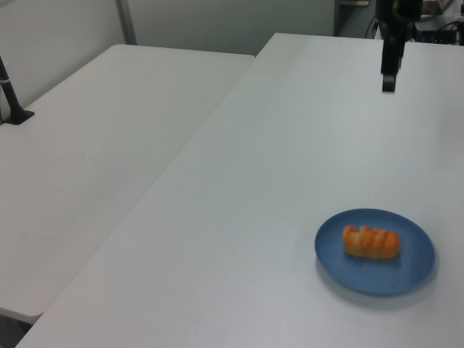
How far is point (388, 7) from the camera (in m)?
0.80
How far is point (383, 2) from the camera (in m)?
0.80
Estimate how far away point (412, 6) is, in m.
0.79
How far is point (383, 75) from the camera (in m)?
0.85
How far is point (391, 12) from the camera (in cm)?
79.8
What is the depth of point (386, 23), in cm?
81.2
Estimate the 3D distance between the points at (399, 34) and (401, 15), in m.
0.03
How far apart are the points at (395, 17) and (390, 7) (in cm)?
1.8
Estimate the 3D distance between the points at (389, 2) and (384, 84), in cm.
13.5
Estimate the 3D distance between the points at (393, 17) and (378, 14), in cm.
2.8
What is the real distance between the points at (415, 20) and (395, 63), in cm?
7.6
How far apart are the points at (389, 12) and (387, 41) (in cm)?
4.8
